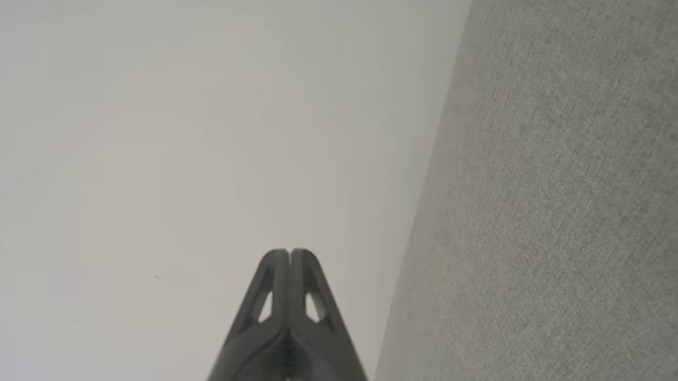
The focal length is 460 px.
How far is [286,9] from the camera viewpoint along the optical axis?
0.476m

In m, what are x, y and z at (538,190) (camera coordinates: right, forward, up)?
(0.091, 0.219, 0.000)

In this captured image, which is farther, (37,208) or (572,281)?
(37,208)

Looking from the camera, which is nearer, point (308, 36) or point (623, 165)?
point (623, 165)

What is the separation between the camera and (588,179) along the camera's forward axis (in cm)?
18.6

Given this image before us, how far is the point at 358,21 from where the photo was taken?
1.650 feet

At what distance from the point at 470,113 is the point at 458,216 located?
2.72 inches

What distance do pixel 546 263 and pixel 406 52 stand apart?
37.8cm

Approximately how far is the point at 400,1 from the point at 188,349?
1.847ft

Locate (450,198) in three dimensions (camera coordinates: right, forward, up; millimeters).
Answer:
(78, 332, -5)

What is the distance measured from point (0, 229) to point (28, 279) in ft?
0.266

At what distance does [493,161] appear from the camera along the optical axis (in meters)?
0.265

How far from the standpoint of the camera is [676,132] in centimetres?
14.8

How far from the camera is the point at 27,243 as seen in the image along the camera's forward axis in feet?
1.717

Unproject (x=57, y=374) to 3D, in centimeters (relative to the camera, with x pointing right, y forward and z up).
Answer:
(-42.3, 64.1, -28.1)

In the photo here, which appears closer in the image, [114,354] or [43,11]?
[43,11]

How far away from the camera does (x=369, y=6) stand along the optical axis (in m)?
0.500

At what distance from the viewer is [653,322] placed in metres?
0.156

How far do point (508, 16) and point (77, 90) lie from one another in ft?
1.394

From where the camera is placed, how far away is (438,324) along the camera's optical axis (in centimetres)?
34.7

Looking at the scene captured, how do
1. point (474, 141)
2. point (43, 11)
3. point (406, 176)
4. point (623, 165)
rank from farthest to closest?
1. point (406, 176)
2. point (43, 11)
3. point (474, 141)
4. point (623, 165)

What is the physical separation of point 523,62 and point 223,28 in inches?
13.15

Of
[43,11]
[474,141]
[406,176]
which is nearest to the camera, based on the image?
[474,141]
